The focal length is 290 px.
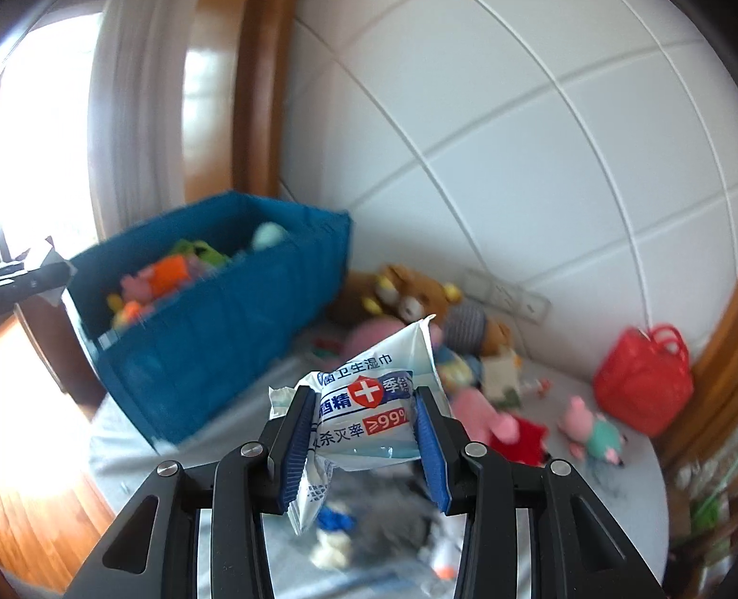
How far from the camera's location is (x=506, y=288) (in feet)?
2.442

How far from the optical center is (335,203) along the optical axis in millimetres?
868

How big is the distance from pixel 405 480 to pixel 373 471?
60 millimetres

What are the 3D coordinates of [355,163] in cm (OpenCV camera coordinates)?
(-3.7, -39.4, 77.9)

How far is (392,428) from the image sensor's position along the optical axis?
0.106 m

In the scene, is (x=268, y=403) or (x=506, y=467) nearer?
(x=506, y=467)

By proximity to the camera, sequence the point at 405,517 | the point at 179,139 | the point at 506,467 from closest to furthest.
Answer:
the point at 506,467
the point at 405,517
the point at 179,139

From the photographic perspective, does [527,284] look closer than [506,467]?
No

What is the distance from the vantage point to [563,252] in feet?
2.076

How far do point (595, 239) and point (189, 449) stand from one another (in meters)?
1.027

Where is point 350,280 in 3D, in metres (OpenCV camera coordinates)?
(-0.046, -0.047, 0.736)

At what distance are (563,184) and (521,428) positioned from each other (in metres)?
0.568

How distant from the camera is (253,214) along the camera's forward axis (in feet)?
2.528

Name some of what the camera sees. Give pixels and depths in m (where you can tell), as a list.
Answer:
- blue bin (218, 315): 0.370 m
- red basket (645, 376)

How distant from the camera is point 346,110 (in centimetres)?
70.6

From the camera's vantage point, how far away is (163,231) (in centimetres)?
58.1

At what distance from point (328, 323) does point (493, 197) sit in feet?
1.777

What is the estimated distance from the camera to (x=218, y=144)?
0.751 metres
